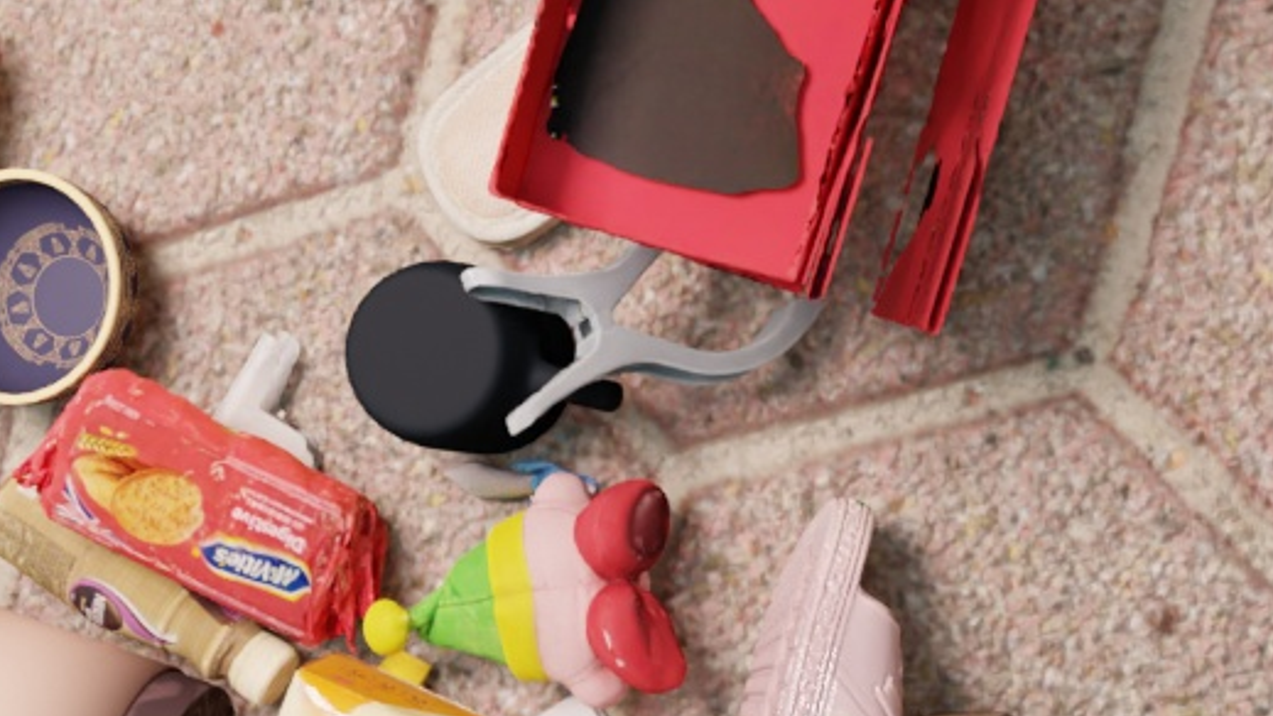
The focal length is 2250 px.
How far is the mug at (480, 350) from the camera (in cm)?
101.5
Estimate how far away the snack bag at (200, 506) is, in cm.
104.6
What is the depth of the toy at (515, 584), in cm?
102.0
